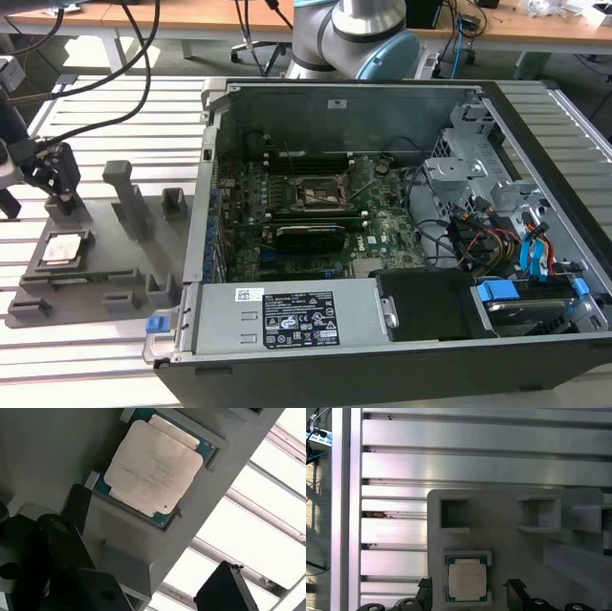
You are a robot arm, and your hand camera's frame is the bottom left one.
Q1. For my lab report, what is the width of the chip located at column 158, row 467 (centimetres)? Return JSON.
A1. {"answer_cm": 4.3}

